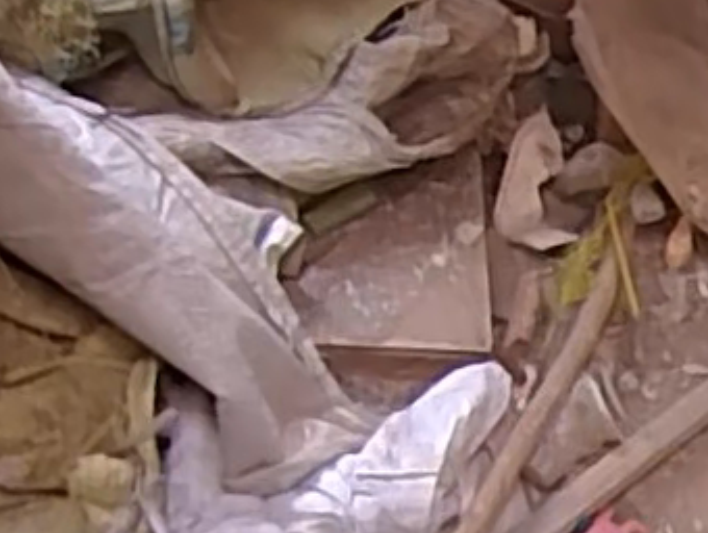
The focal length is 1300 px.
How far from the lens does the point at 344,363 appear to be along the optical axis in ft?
3.895

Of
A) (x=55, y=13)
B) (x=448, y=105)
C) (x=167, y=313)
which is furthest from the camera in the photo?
(x=448, y=105)

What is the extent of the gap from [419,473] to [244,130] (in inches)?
14.52

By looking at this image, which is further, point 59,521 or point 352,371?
point 352,371

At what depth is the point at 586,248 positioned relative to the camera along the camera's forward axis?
1.262 meters

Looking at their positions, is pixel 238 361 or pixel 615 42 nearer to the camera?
pixel 238 361

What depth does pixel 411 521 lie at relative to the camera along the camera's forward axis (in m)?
1.040

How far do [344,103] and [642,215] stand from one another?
31.8 cm

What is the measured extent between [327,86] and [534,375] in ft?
1.099

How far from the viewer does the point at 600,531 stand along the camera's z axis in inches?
43.34

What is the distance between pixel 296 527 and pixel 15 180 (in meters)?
0.343

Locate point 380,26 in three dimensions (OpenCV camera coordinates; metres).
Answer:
(0.025, -0.228, 1.229)

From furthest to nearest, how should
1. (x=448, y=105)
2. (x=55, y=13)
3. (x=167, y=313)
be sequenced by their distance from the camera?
(x=448, y=105), (x=55, y=13), (x=167, y=313)

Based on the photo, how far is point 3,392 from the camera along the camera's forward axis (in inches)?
41.40

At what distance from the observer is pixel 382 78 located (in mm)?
1226

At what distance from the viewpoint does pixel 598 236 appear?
1266 millimetres

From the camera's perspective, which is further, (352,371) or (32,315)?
(352,371)

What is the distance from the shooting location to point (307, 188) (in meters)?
1.213

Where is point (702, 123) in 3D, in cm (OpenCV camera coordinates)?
(34.7, -14.2, 127.8)

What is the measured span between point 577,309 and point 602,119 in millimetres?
194

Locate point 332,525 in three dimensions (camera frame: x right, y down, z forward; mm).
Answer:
(-17, 205, 1036)

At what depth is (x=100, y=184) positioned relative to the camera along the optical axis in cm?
97.2

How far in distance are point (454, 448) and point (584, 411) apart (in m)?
0.140
